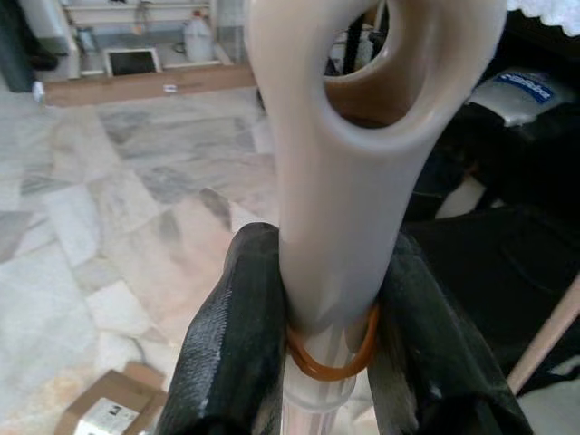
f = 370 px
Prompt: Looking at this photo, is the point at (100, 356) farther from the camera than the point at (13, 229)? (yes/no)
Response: no

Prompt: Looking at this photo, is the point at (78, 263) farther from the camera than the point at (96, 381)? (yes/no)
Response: yes

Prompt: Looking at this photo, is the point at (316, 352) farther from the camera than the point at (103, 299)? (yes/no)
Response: no

